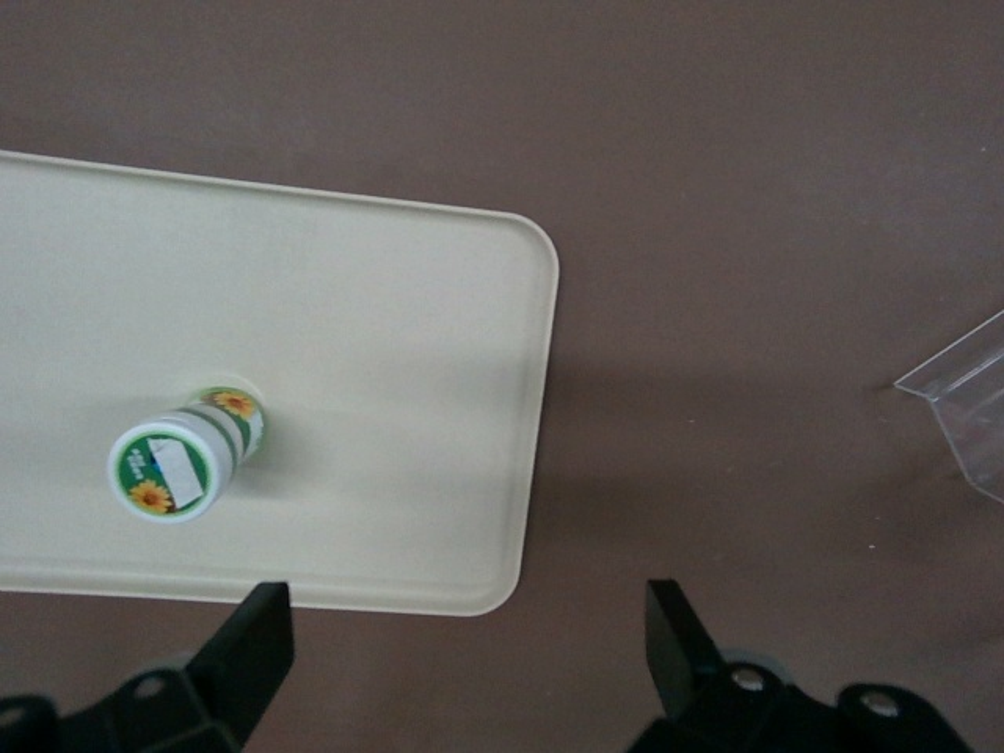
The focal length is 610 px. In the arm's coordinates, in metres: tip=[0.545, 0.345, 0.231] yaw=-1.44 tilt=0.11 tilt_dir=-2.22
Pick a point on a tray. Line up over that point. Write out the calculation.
Tray: pixel (385, 322)
Spot straight below the gripper: (466, 386)
Error right in the image ≈ -0.049 m
Error up in the image ≈ 0.042 m
Image right, in the arm's axes = (cos(yaw), sin(yaw)) = (cos(-1.44), sin(-1.44)) = (0.130, -0.991)
Image up, in the arm's axes = (-sin(yaw), cos(yaw)) = (0.991, 0.130)
Move = error right × image right + error up × image up = -0.049 × (0.130, -0.991) + 0.042 × (0.991, 0.130) = (0.035, 0.054) m
Target = tip + move = (0.545, 0.345) + (0.035, 0.054) = (0.580, 0.399) m
Distance to move = √(0.035² + 0.054²) = 0.064 m
Already lined up (within 0.02 m)? 0.064 ≥ 0.02, so no
